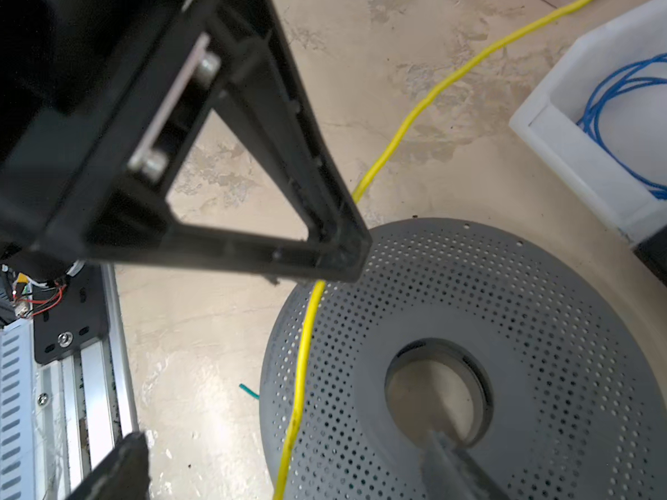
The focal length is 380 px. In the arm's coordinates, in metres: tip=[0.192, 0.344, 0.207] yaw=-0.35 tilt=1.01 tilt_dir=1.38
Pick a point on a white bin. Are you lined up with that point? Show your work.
White bin: at (663, 3)
Spot straight below the gripper: (339, 466)
Gap right in the picture ≈ 0.242 m
Gap up in the picture ≈ 0.253 m
Picture right, in the arm's axes = (cos(yaw), sin(yaw)) = (cos(-0.35), sin(-0.35)) = (0.939, -0.343)
Picture up, in the arm's axes = (-sin(yaw), cos(yaw)) = (0.343, 0.939)
Move = gap right × picture right + gap up × picture up = 0.242 × (0.939, -0.343) + 0.253 × (0.343, 0.939) = (0.314, 0.155) m
Target = tip + move = (0.192, 0.344) + (0.314, 0.155) = (0.506, 0.499) m
Length of the move = √(0.314² + 0.155²) = 0.350 m
Lined up (within 0.02 m)? 0.350 ≥ 0.02, so no
